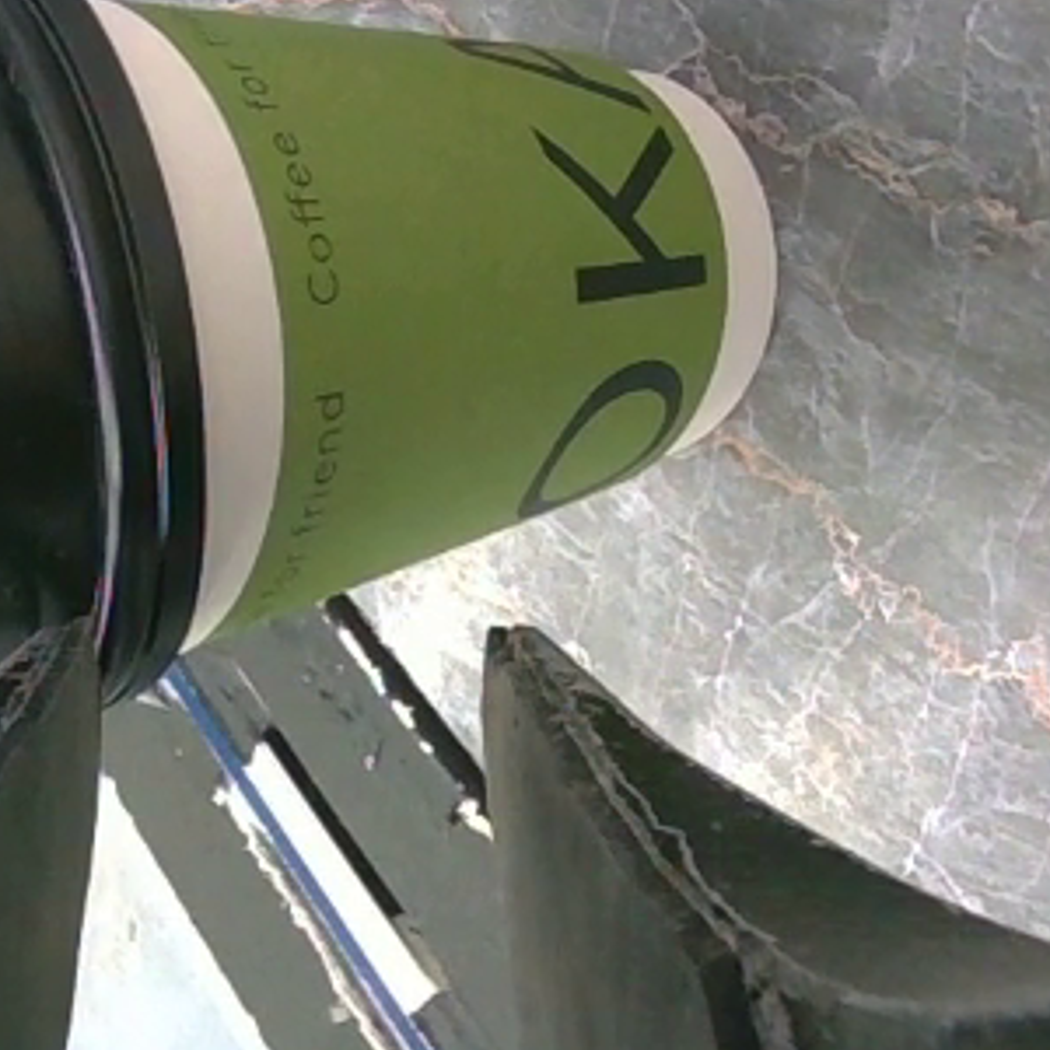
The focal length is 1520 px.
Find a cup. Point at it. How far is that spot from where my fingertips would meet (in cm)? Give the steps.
Where the fingertips would meet: at (287, 655), depth ≈ 15.0 cm
Cup: at (264, 295), depth ≈ 14.8 cm
Forward = object depth − fingertip depth = 14.8 − 15.0 = -0.2 cm
Right of the fingertips ≈ -0.2 cm
Down from the fingertips ≈ -3.5 cm
Straight-line distance = √(forward² + right² + down²) = √((-0.2)² + (-0.2)² + (-3.5)²) = 3.5 cm
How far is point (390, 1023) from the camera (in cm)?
32.1
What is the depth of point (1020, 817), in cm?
19.8
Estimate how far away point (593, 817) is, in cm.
9.4
